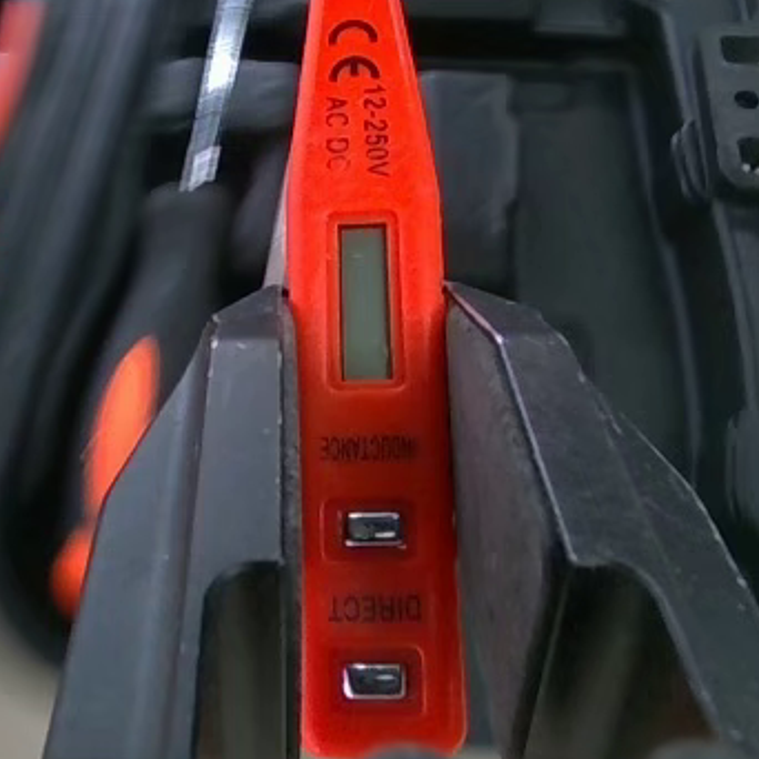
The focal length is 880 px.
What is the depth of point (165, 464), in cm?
6.6
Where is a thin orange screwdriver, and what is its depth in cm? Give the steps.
Pixel: (349, 291)
Endpoints: (288, 249), (441, 244)
Apparent size = √((441 − 288)² + (249 − 244)²) = 153 px
Actual size ≈ 1.6 cm
Depth = focal length × actual size / apparent size = 880 × 1.6 / 153 = 9.2 cm
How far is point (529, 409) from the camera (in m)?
0.069
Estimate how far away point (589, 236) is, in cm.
18.6
